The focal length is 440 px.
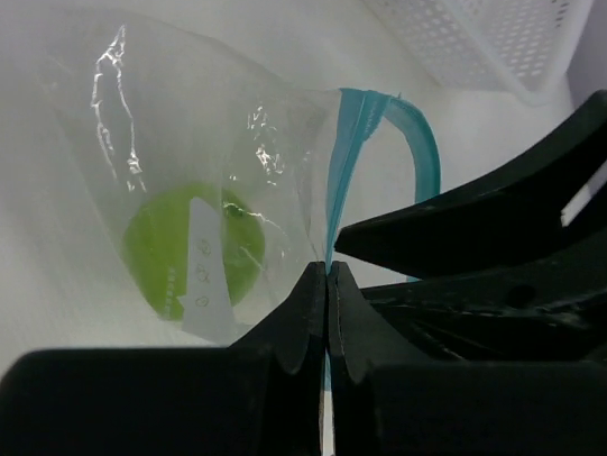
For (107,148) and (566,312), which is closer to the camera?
(566,312)

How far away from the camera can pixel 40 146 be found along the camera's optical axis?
280mm

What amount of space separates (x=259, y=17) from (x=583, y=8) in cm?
31.8

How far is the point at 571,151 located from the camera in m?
0.146

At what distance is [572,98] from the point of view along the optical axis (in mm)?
591

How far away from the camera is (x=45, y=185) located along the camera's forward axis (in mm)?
282

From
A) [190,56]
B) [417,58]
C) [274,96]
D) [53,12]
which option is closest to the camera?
[53,12]

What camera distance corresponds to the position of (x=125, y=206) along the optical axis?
0.994ft

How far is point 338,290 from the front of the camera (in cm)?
11.4

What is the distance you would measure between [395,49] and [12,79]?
320 millimetres

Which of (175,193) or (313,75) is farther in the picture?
(313,75)

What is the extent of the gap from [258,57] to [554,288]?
0.983 ft

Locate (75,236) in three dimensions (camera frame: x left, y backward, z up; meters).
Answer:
(0.148, -0.290, -0.005)

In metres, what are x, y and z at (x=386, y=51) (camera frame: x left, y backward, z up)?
(-0.081, -0.418, 0.172)

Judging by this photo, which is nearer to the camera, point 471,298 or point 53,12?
point 471,298

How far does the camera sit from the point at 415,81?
43.6cm

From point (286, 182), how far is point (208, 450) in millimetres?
338

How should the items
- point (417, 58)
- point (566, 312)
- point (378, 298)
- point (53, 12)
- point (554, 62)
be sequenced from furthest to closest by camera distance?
1. point (417, 58)
2. point (554, 62)
3. point (53, 12)
4. point (378, 298)
5. point (566, 312)

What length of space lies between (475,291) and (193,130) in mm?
253

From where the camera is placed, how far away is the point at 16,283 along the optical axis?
275 mm

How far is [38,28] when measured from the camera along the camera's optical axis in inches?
10.98

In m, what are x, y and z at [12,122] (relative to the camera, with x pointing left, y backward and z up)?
(0.178, -0.273, 0.064)

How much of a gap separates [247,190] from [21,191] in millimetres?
149
